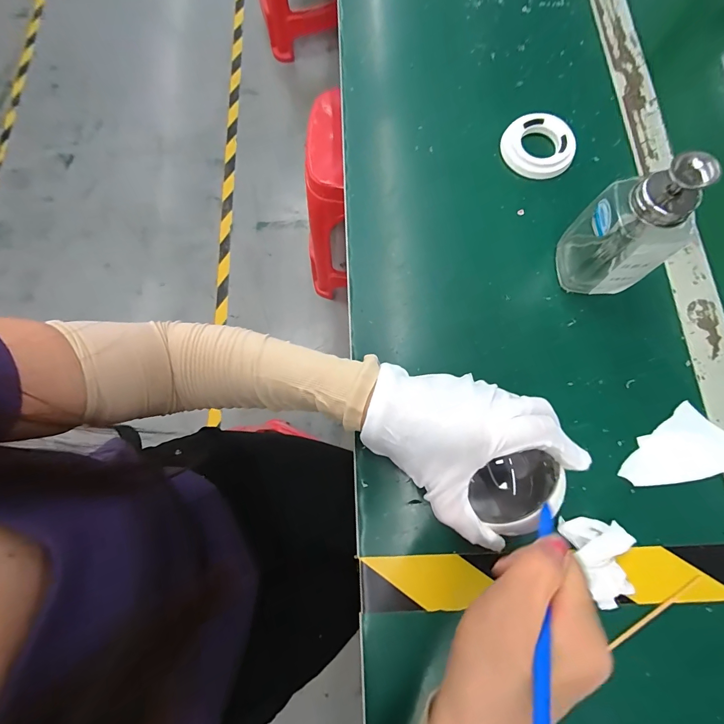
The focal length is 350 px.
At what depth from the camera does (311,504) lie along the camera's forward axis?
1.631 ft

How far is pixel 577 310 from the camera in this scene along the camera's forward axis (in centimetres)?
32.8

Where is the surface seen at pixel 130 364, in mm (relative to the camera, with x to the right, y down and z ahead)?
(-173, 2, 263)

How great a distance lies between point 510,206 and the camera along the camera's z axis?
36.1cm

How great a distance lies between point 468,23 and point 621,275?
379 mm

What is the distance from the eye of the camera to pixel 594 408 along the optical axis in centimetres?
30.5

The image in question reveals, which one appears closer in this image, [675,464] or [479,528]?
[479,528]

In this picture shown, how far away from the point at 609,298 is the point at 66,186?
189.8 centimetres

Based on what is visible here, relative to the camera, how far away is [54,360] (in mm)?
216

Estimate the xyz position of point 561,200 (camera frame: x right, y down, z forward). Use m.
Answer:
(0.204, -0.165, 0.361)

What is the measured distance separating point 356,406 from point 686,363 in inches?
11.98

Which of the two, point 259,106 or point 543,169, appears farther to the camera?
point 259,106

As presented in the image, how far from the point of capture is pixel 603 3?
43.2 cm

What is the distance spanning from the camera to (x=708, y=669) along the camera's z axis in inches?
10.13

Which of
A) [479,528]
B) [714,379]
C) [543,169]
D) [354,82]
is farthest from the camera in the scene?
[354,82]

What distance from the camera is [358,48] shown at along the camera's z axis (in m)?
0.414

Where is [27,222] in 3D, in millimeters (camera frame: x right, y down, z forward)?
(-1309, -548, 1384)

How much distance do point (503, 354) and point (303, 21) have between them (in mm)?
1798

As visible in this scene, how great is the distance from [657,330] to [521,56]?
1.125ft

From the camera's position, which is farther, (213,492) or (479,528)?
(213,492)

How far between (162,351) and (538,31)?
0.551 meters

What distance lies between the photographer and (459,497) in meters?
0.224

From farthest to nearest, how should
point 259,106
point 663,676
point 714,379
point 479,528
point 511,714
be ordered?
1. point 259,106
2. point 714,379
3. point 663,676
4. point 479,528
5. point 511,714
